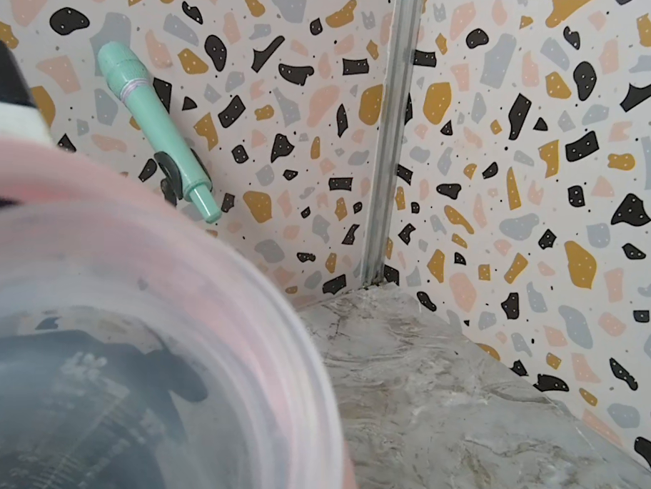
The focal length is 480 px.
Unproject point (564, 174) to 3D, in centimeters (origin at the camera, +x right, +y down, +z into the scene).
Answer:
(32.2, -8.7, 62.7)

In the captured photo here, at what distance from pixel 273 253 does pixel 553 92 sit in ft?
1.579

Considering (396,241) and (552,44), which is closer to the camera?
(552,44)

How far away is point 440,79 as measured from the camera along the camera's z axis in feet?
2.506

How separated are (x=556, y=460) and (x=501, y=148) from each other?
0.398 meters

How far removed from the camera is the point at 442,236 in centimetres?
81.7

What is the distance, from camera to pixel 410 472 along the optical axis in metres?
0.542

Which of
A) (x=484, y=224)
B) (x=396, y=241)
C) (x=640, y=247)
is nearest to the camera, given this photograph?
(x=640, y=247)

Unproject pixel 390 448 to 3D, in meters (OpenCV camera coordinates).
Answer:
(0.080, 0.227, 0.570)

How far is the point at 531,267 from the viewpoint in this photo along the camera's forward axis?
68.9 cm

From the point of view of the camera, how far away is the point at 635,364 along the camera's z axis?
59.3cm

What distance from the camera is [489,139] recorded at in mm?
710

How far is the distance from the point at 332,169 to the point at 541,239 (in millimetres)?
352

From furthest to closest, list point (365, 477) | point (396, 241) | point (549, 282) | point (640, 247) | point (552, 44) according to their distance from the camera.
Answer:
point (396, 241), point (549, 282), point (552, 44), point (640, 247), point (365, 477)

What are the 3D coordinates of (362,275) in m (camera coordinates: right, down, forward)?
(0.077, 0.057, 0.950)

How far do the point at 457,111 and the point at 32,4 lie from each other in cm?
56.8

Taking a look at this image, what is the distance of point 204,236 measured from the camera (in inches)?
3.69

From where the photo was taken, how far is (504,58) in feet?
2.195

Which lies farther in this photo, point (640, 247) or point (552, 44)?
point (552, 44)

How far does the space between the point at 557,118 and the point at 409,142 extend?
269 millimetres

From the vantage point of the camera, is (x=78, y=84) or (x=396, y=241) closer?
(x=78, y=84)

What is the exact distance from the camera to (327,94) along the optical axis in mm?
767

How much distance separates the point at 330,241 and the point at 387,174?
15.5cm
